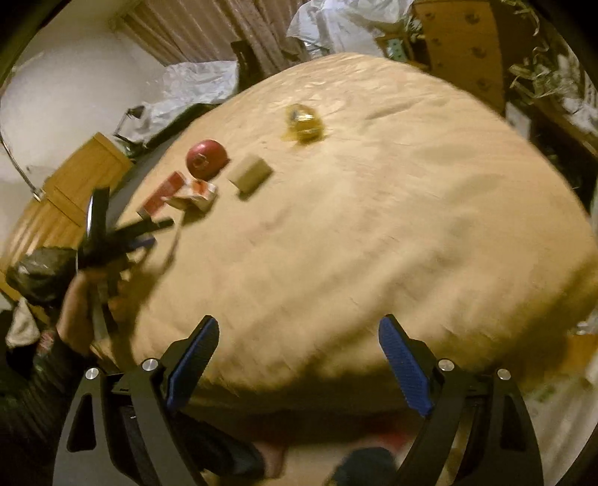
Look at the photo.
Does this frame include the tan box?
yes
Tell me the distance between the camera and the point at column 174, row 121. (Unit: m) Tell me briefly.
Maybe 1.381 metres.
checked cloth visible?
no
